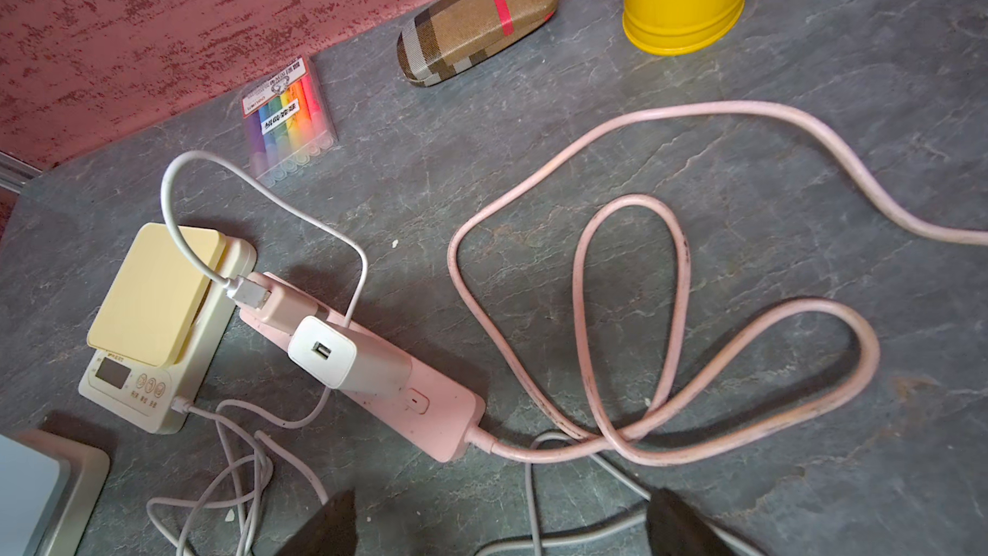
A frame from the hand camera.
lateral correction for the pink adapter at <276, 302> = left
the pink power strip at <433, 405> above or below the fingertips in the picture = above
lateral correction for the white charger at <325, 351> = left
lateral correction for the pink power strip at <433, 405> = left
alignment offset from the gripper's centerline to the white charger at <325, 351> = left by 9.7 cm and down by 2.5 cm
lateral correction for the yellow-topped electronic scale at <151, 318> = left
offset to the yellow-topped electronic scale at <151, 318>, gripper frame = left by 32.0 cm, down by 7.3 cm and forward by 23.1 cm
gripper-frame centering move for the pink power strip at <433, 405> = left by 4.2 cm and down by 7.3 cm
